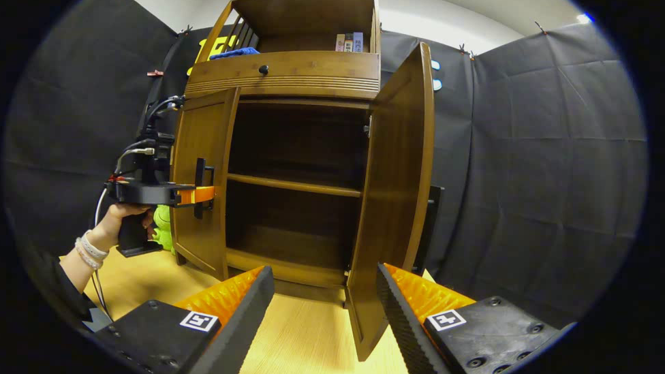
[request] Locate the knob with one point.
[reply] 262,70
